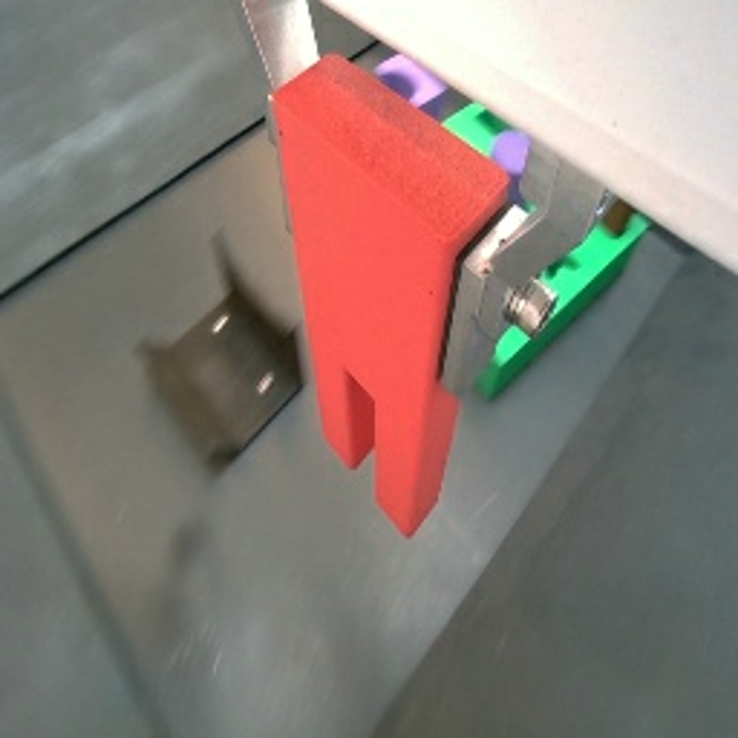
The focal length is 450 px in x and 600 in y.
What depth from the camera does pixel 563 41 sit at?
0.067 m

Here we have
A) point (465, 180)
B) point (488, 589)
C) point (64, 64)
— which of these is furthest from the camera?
point (64, 64)

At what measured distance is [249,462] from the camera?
41.4 centimetres

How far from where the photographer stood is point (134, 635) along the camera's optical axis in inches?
13.90

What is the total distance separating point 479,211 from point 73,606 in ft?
1.253

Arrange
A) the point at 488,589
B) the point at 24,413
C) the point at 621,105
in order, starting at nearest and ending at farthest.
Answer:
the point at 621,105 → the point at 488,589 → the point at 24,413

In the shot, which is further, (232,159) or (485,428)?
(232,159)

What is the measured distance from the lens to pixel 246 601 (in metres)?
0.365

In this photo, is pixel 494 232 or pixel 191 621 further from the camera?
pixel 191 621

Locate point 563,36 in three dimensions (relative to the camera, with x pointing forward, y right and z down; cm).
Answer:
(6.6, 3.0, -3.7)

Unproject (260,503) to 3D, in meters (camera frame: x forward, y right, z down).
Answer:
(0.399, -0.089, 0.089)

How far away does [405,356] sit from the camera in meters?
0.138

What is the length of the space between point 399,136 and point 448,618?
322mm

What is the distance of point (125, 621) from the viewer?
357 millimetres

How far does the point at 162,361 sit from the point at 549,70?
419 millimetres

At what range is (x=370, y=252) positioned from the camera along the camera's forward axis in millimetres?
123

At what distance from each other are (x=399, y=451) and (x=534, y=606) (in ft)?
0.670

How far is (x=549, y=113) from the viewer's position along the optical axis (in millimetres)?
73

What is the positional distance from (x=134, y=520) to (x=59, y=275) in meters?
0.256

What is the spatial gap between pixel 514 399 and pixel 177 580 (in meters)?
0.332

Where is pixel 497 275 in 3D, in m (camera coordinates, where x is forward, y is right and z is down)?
(0.105, 0.032, -0.016)

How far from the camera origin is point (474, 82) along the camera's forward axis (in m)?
0.081

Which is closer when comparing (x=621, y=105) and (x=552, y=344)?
(x=621, y=105)
